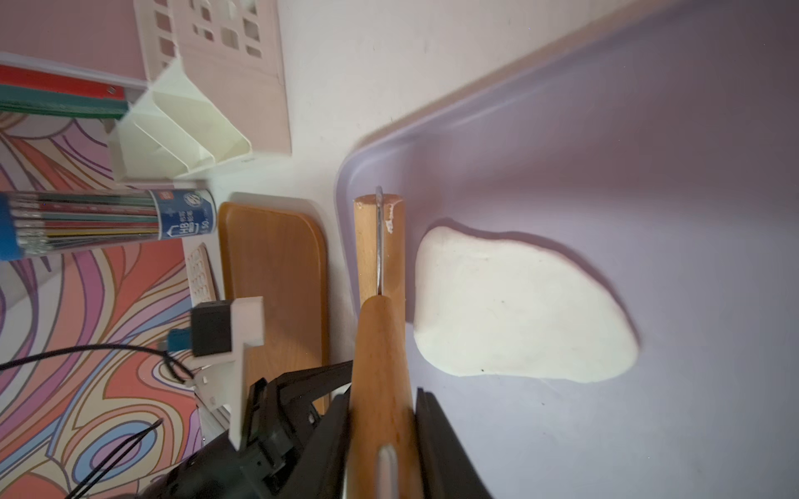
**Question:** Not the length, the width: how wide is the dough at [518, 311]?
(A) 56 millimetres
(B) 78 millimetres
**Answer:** B

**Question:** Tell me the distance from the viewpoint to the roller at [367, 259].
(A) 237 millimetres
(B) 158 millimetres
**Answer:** B

